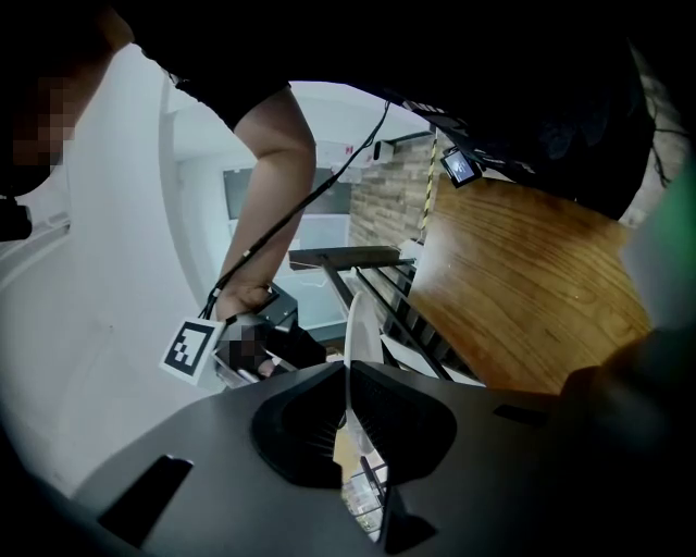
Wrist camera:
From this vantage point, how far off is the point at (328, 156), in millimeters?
approximately 1755 mm

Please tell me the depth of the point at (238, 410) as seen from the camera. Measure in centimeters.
approximately 4 cm

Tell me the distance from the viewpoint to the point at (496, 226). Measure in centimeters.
approximately 38 cm

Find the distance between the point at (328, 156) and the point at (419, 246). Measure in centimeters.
approximately 154 cm

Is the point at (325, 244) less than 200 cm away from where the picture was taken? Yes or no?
no

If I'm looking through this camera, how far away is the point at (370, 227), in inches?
approximately 94 in

